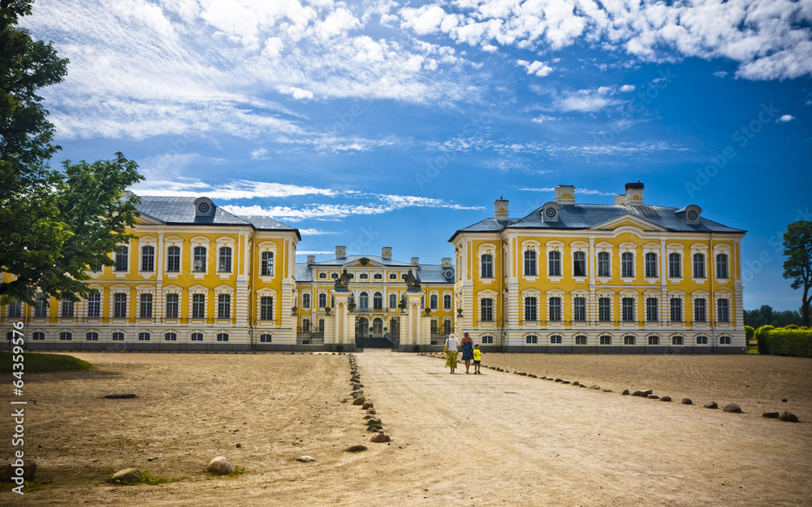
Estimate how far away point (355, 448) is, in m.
7.875
